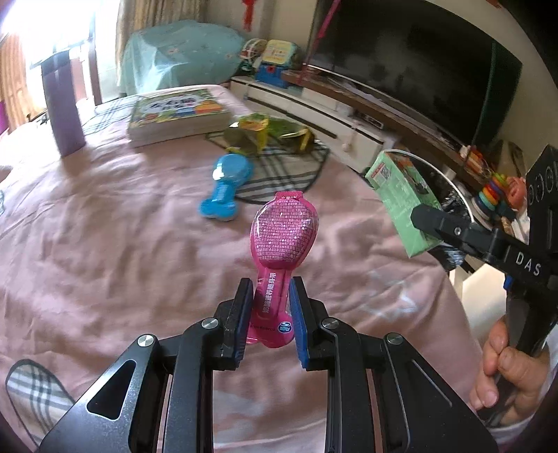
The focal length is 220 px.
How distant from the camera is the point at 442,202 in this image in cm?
31.1

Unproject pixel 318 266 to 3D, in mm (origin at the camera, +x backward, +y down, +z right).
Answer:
(-179, 31, 42)

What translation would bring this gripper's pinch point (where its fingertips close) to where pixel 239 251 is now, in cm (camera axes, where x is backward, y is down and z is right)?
(-4.8, -1.7, -2.4)

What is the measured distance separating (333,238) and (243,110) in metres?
0.309

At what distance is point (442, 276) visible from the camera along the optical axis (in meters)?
0.180

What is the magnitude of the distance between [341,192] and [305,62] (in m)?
1.295

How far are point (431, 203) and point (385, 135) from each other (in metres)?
1.039

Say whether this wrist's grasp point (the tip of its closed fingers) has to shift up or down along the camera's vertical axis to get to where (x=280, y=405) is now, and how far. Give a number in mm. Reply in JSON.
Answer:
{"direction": "down", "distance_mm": 77}

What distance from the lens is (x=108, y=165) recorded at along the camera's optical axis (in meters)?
0.224

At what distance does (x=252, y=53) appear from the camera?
3.854 feet

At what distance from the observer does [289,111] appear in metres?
1.154

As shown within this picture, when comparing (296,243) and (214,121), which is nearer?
(296,243)

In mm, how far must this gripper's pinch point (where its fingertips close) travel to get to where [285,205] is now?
55

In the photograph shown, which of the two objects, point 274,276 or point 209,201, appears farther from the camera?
point 209,201

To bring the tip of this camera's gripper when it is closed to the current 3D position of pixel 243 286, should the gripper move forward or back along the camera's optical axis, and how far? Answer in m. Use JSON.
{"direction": "back", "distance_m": 0.024}

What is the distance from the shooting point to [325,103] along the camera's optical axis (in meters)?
1.028

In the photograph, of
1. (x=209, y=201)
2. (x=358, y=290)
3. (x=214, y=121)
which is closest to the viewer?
(x=358, y=290)

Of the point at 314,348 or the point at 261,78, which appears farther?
the point at 261,78

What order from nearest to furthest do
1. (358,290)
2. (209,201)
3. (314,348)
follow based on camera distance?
(314,348)
(358,290)
(209,201)

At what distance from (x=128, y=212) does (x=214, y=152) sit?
137 millimetres

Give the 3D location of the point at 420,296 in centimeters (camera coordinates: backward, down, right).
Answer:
(-16.3, 6.4, 14.7)

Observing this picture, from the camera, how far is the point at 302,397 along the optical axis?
0.108 m

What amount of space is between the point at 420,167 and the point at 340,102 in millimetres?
864

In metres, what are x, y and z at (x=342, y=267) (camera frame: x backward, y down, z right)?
(-0.181, 0.034, 0.065)

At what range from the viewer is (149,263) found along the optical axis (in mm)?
156

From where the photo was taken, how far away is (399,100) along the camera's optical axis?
0.854 metres

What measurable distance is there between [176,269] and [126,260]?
0.049 meters
